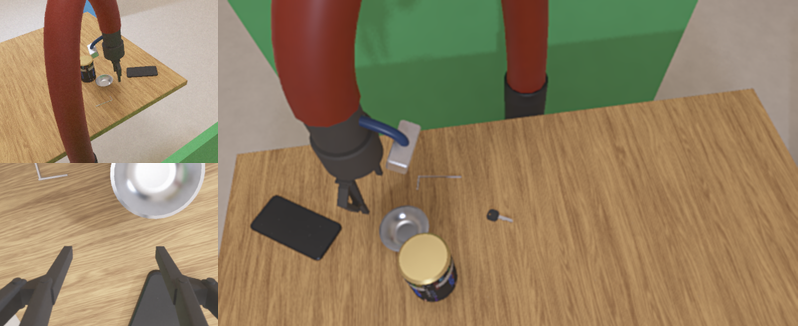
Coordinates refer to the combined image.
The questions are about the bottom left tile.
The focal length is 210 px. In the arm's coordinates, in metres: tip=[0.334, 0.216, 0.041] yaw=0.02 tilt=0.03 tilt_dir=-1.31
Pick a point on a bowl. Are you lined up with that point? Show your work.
Bowl: at (157, 170)
Spot straight below the gripper: (113, 223)
Gap right in the picture ≈ 0.042 m
Gap up in the picture ≈ 0.055 m
Picture right, in the arm's axes = (cos(yaw), sin(yaw)) = (cos(0.02), sin(0.02)) = (1.000, 0.020)
Picture up, in the arm's axes = (-sin(yaw), cos(yaw)) = (-0.020, 1.000)
Move = gap right × picture right + gap up × picture up = 0.042 × (1.000, 0.020) + 0.055 × (-0.020, 1.000) = (0.041, 0.056) m
New position = tip + move = (0.334, 0.216) + (0.041, 0.056) = (0.375, 0.272) m
Distance to move = √(0.041² + 0.056²) = 0.069 m
Lined up (within 0.02 m)? 0.069 ≥ 0.02, so no
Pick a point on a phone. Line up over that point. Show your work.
Phone: at (153, 318)
Spot straight below the gripper: (113, 223)
Gap right in the picture ≈ 0.049 m
Gap up in the picture ≈ -0.122 m
Picture right, in the arm's axes = (cos(yaw), sin(yaw)) = (cos(0.02), sin(0.02)) = (1.000, 0.020)
Picture up, in the arm's axes = (-sin(yaw), cos(yaw)) = (-0.020, 1.000)
Move = gap right × picture right + gap up × picture up = 0.049 × (1.000, 0.020) + (-0.122) × (-0.020, 1.000) = (0.051, -0.121) m
New position = tip + move = (0.334, 0.216) + (0.051, -0.121) = (0.385, 0.095) m
Distance to move = √(0.051² + (-0.121)²) = 0.131 m
Lined up before the move (within 0.02 m)? 0.131 ≥ 0.02, so no
